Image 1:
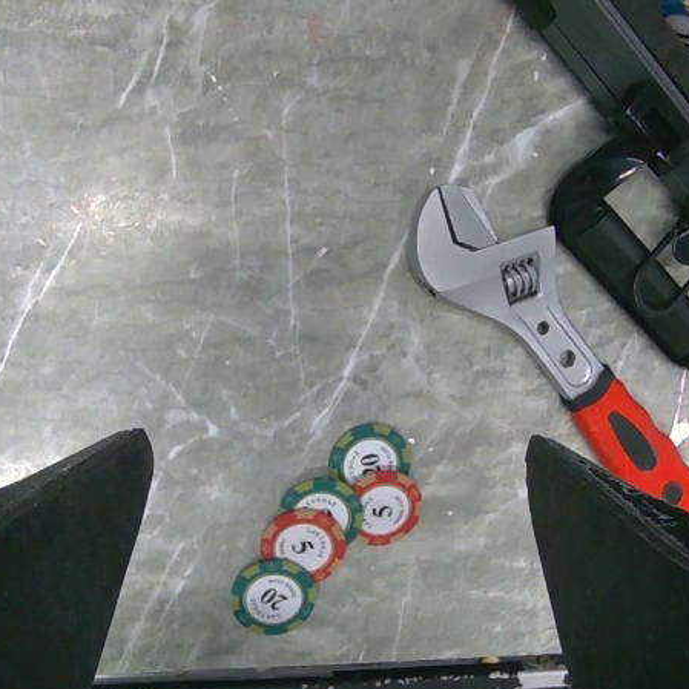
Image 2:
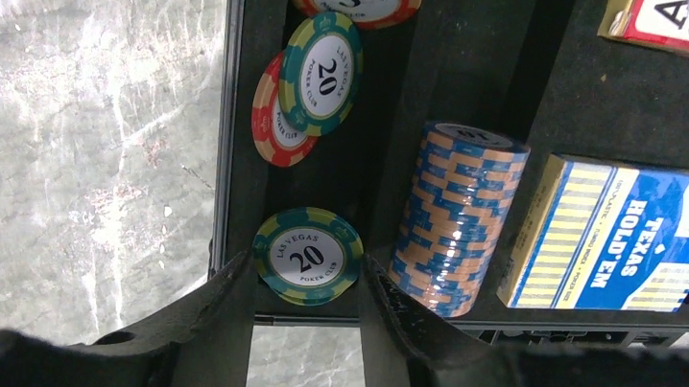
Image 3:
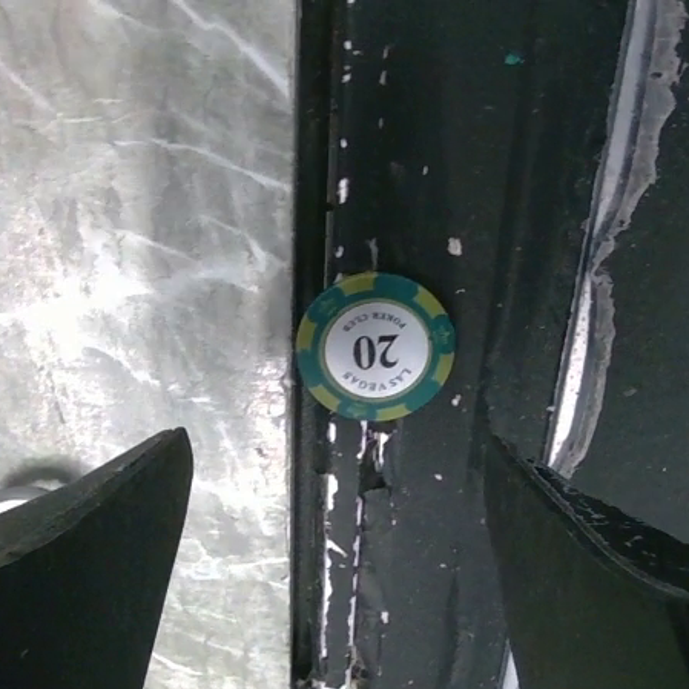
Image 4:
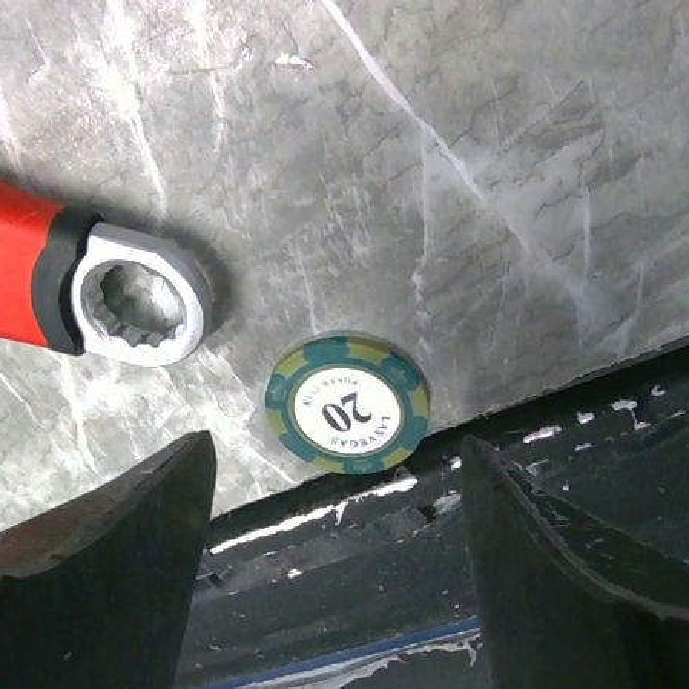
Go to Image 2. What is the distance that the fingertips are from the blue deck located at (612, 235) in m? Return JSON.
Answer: {"result_m": 0.123}
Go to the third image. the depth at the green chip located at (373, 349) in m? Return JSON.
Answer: {"result_m": 0.169}
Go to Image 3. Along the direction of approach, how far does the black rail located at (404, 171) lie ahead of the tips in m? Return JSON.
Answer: {"result_m": 0.052}
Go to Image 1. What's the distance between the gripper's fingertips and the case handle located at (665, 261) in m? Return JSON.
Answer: {"result_m": 0.245}
